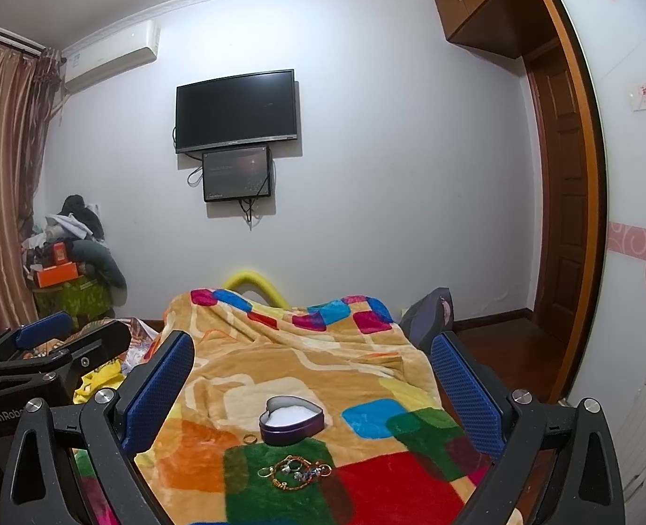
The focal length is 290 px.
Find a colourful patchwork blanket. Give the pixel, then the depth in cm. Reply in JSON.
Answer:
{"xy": [393, 483], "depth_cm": 27.7}

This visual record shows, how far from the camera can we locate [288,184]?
1601 mm

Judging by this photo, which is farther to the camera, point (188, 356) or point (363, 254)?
point (363, 254)

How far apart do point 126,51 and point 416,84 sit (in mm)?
1934

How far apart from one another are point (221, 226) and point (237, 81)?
87.2 cm

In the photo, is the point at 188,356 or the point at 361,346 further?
the point at 361,346

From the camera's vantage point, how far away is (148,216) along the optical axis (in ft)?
5.191

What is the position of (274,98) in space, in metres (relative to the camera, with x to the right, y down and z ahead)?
(-0.263, -0.919, 1.424)

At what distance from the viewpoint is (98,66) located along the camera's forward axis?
3.931 ft

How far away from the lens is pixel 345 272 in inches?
67.86

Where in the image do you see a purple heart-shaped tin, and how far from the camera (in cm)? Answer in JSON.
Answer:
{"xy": [291, 418], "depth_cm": 41.3}

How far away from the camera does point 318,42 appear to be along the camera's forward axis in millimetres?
1419

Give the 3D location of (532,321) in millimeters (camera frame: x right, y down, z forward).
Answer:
(1649, 473, 1810)

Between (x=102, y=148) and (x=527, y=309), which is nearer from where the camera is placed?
(x=102, y=148)

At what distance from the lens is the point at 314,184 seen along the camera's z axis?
160.8cm

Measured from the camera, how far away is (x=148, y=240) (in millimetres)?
1613

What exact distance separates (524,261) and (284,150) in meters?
1.861

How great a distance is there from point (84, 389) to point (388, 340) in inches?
34.94

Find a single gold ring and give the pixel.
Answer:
(250, 437)

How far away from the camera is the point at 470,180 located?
1.649 m
